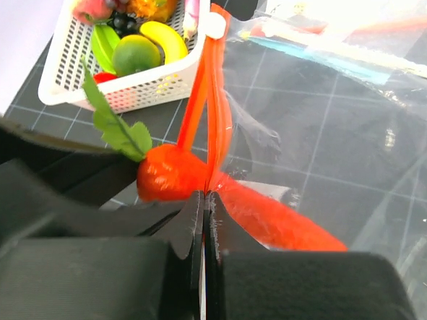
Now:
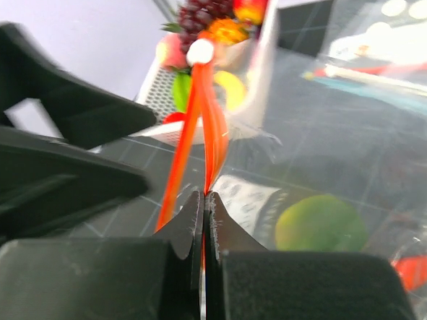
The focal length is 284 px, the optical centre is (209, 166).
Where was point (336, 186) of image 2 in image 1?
[279, 156]
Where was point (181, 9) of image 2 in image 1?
out of view
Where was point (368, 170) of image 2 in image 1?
[311, 138]
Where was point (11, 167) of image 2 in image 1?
moved
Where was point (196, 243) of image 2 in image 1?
on the gripper
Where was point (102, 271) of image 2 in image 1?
on the gripper
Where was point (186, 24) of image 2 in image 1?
out of view
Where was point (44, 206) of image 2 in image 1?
moved
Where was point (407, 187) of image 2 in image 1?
[348, 155]
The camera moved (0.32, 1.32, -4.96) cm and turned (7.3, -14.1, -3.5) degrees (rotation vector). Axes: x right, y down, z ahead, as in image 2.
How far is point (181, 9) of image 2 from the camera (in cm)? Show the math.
In image 1: out of view, so can't triangulate
Depth by eye ≈ 53.0 cm
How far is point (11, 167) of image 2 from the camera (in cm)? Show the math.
In image 1: it moved, so can't triangulate
Depth by eye ≈ 11.9 cm
